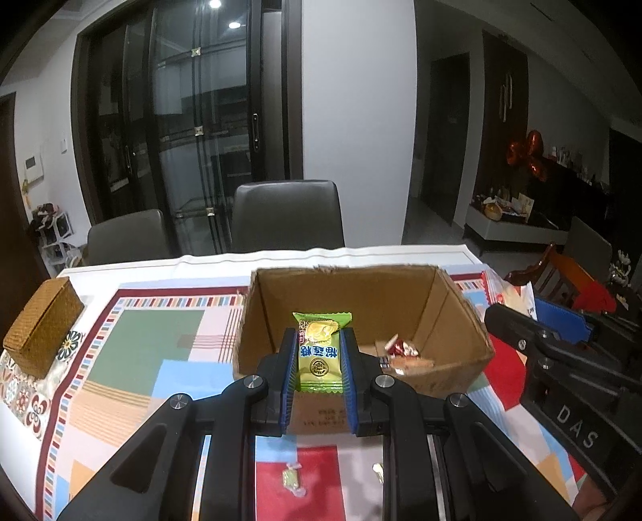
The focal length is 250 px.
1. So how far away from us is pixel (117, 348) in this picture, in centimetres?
34.0 cm
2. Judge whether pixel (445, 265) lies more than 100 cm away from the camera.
no
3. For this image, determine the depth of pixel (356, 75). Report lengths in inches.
35.9 in
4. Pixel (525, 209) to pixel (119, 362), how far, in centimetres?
302.7 cm
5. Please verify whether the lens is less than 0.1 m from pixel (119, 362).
no
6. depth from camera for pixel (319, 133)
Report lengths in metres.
1.089 m
